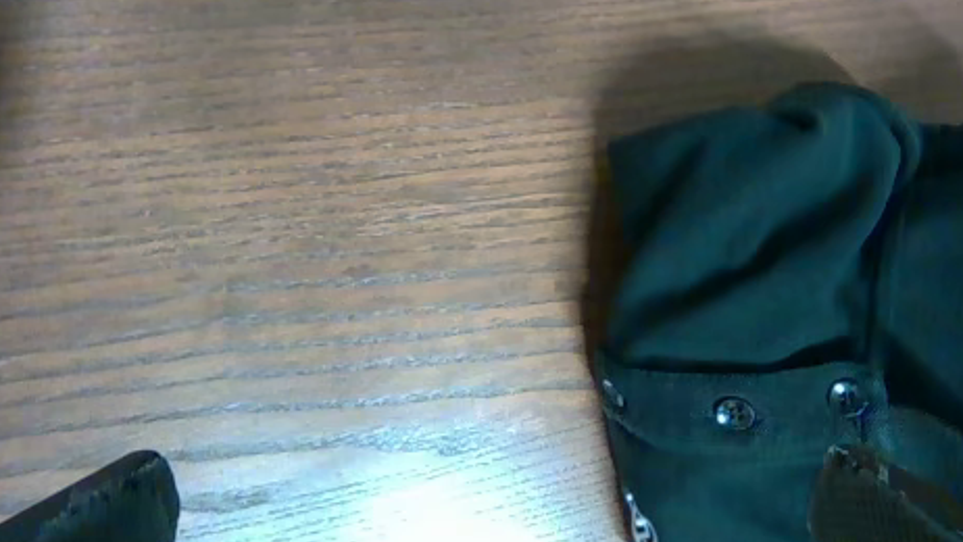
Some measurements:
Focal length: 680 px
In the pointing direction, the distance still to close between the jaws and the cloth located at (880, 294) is 14.4 cm.
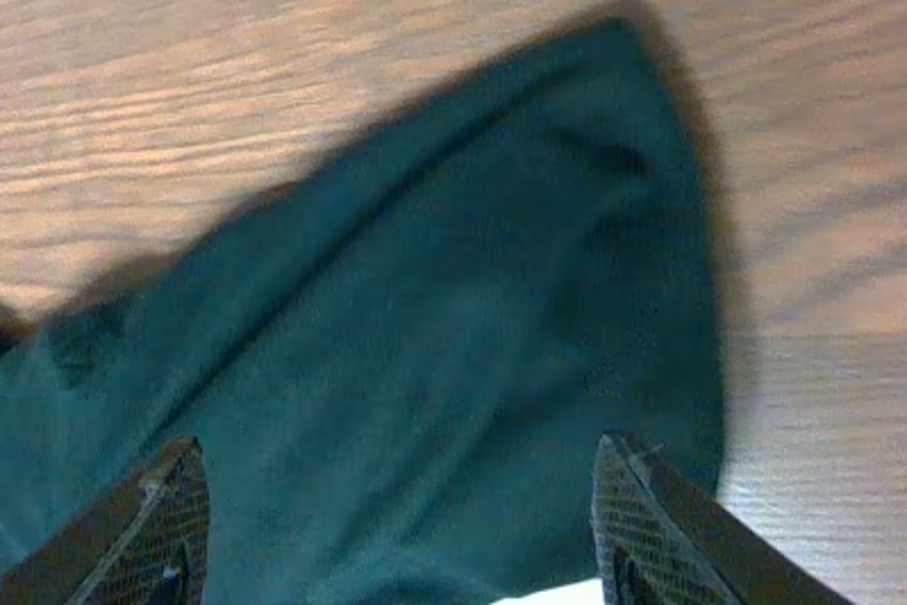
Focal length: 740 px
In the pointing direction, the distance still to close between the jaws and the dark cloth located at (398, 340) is 13.2 cm.
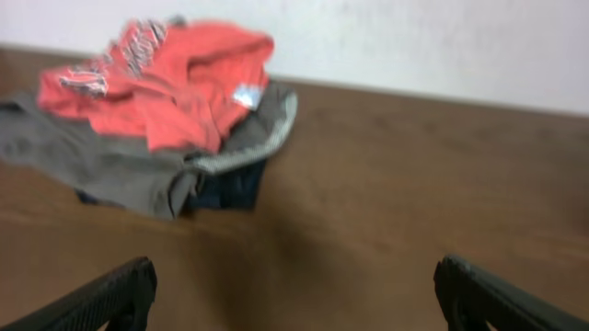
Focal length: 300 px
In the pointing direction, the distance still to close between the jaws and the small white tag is 29.9 cm.
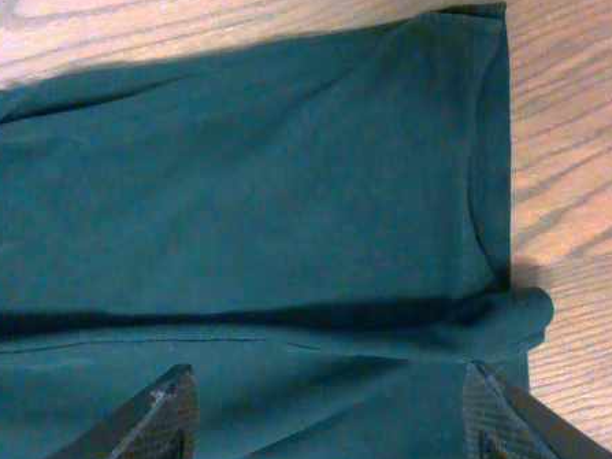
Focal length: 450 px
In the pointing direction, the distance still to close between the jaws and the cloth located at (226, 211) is 19.5 cm.
